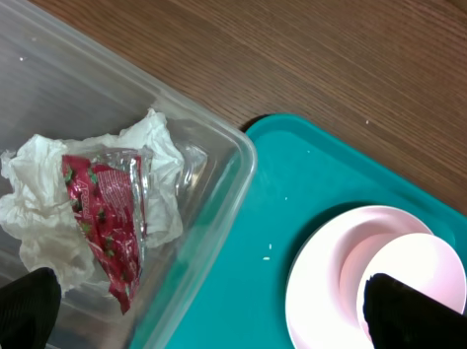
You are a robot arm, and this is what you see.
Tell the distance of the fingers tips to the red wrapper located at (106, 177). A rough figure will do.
Distance from the claw tips to the red wrapper located at (106, 177) is estimated at 16 cm.

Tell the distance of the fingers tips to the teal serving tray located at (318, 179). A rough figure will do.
Distance from the claw tips to the teal serving tray located at (318, 179) is estimated at 26 cm.

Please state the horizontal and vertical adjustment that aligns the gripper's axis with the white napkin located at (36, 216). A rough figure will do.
To center the white napkin located at (36, 216) on the tool axis, the gripper moves 14 cm left and 7 cm down.

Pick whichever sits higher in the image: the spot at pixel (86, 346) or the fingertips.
In the image, the fingertips appear higher than the spot at pixel (86, 346).

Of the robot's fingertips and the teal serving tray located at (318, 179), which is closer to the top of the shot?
The teal serving tray located at (318, 179) is nearer the top of the shot than the robot's fingertips.

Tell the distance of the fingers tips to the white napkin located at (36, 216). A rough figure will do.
Distance from the claw tips to the white napkin located at (36, 216) is estimated at 20 cm.

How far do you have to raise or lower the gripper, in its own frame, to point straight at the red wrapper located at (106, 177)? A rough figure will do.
In the end effector's frame, the vertical correction needed to align with the red wrapper located at (106, 177) is 4 cm down.

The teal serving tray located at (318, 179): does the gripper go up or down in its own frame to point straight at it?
For pointing at the teal serving tray located at (318, 179), the required vertical shift in the tool frame is down.

